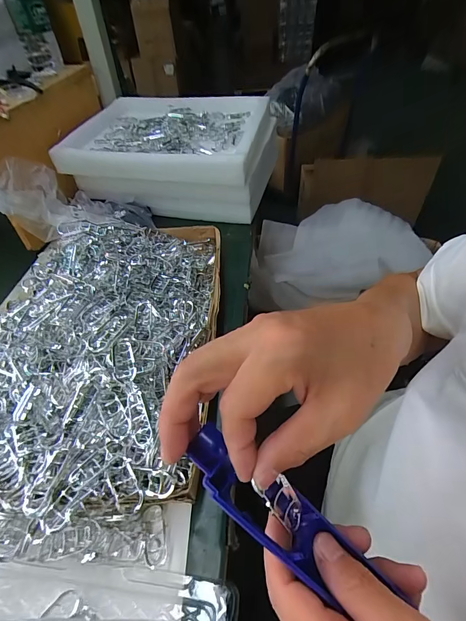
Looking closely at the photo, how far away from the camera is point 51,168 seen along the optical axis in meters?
0.586

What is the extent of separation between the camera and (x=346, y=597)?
178 mm

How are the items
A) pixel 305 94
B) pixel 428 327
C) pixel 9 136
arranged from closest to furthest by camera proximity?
pixel 428 327, pixel 9 136, pixel 305 94

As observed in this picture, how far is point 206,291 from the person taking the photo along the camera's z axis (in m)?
0.493

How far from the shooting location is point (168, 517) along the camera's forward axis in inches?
12.12

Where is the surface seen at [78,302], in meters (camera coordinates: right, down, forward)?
(-0.186, -0.010, 0.397)

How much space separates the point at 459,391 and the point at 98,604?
0.337 m

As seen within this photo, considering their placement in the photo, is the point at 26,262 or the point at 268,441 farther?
the point at 26,262

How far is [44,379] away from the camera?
1.141 feet

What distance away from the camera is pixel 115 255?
48.5 cm

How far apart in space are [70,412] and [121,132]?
577 millimetres

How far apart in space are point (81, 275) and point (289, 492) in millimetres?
371

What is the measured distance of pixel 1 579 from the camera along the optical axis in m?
0.282

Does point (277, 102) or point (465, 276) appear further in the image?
point (277, 102)

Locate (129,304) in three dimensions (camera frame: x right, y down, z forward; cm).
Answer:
(-12.6, -0.7, 40.1)

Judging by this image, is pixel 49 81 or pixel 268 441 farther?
pixel 49 81

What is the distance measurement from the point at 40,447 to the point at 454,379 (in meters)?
0.364

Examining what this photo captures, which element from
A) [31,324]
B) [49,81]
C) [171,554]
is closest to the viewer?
[171,554]

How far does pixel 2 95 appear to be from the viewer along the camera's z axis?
0.545m

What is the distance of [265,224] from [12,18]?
2.742ft

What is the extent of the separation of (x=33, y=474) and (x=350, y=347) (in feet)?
0.961

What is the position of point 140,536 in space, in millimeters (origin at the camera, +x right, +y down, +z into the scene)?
(-82, 201, 294)

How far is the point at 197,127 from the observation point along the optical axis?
2.099ft
